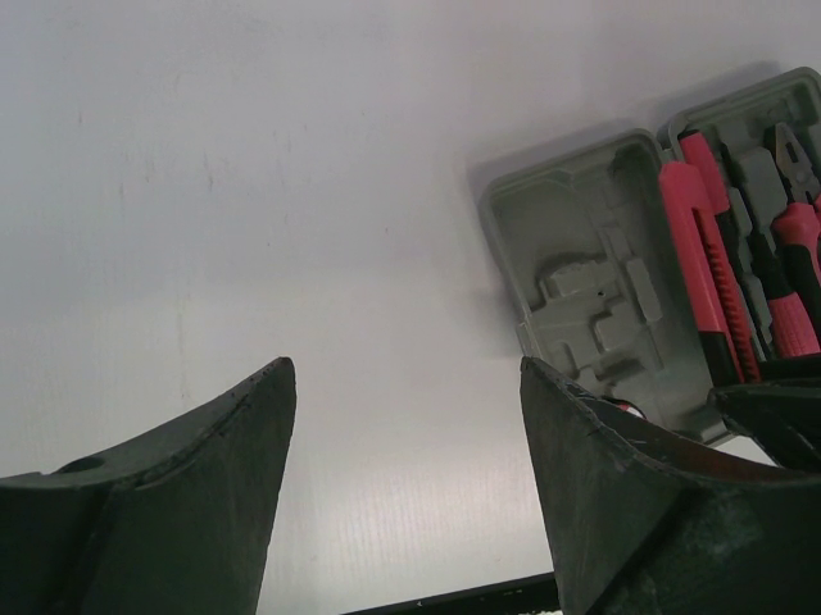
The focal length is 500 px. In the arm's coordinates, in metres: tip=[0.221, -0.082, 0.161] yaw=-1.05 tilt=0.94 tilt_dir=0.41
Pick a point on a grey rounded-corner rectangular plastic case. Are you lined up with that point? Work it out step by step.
Grey rounded-corner rectangular plastic case: pixel (577, 231)
Where the gripper would land, going straight down: (372, 353)
Gap right in the image ≈ 0.131 m
Gap up in the image ≈ 0.076 m
Image right, in the arm's axes = (cos(yaw), sin(yaw)) = (cos(-1.05), sin(-1.05)) = (0.498, -0.867)
Image up, in the arm's axes = (-sin(yaw), cos(yaw)) = (0.867, 0.498)
Move = gap right · image right + gap up · image up = 0.131 · (0.498, -0.867) + 0.076 · (0.867, 0.498) = (0.131, -0.076) m
Target = tip + move = (0.221, -0.082) + (0.131, -0.076) = (0.352, -0.158) m
Distance to move = √(0.131² + (-0.076)²) = 0.151 m
Lined up (within 0.02 m)? 0.151 ≥ 0.02, so no
